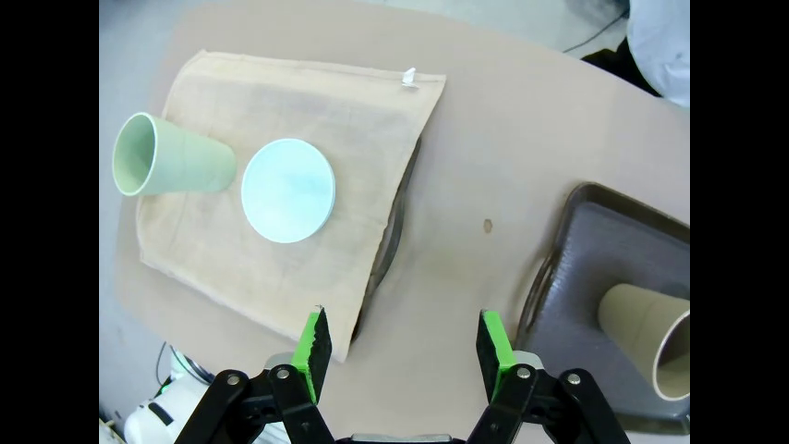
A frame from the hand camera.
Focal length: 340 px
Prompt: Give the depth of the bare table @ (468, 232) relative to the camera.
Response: 14.5 inches.

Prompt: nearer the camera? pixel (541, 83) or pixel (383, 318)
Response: Pixel (541, 83).

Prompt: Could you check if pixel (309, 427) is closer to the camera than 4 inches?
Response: Yes.

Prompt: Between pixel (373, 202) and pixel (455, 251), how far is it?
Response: 4.3 inches.

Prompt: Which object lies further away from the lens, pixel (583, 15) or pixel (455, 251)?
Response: Pixel (583, 15).

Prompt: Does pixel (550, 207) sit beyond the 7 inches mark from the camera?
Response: Yes.

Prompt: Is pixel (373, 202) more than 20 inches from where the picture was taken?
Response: No.

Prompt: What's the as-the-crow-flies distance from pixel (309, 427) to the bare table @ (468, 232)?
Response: 12.4 inches.

